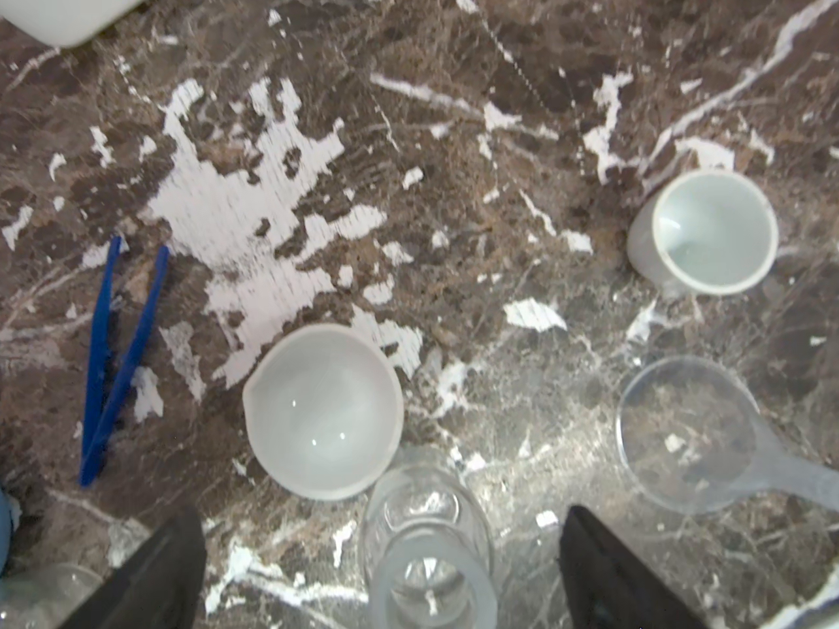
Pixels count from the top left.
Is the small white bowl @ (x=322, y=396) small enough across to fit a 0.03 metres opening? True or false?
false
